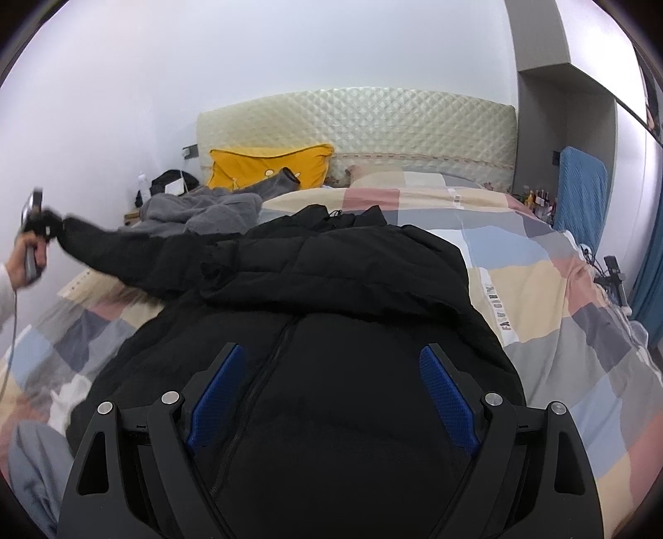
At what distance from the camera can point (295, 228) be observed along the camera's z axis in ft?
1.809

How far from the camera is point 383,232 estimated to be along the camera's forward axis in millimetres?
412

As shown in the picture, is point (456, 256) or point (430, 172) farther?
point (430, 172)

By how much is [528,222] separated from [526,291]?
0.427 metres

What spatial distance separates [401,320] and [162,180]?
1.714m

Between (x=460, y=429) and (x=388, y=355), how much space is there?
0.690ft

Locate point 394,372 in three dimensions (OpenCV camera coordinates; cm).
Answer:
(6.9, 10.1, 24.8)

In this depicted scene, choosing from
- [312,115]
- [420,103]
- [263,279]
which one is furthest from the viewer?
[312,115]

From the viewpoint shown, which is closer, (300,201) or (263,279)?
(263,279)

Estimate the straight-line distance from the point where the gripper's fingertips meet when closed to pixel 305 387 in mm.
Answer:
118

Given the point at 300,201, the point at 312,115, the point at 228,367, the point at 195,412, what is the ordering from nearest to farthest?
the point at 195,412 < the point at 228,367 < the point at 300,201 < the point at 312,115

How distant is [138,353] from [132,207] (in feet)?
4.872

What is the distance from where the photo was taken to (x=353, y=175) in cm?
107.3

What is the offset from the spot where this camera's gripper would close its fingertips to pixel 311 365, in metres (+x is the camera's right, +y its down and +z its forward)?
(-0.018, 0.054, 0.119)

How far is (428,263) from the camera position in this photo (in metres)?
0.355

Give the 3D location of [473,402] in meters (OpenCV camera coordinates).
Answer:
(0.048, 0.042, 0.067)

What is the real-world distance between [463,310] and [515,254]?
1.223 ft

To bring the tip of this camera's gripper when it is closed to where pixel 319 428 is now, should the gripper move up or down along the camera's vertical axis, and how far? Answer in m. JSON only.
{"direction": "down", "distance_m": 0.090}

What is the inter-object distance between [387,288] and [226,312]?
234mm

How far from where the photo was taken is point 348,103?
3.308 feet

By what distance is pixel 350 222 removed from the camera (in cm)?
56.7

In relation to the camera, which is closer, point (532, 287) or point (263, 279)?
point (263, 279)

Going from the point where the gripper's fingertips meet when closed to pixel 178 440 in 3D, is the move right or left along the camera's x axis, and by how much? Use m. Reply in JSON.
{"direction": "left", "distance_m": 0.042}

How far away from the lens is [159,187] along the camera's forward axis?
1.277 meters

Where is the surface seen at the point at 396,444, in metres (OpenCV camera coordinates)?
(0.057, 0.140, 0.173)

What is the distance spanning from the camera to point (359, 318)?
321mm

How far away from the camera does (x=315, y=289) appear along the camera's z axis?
0.331 m
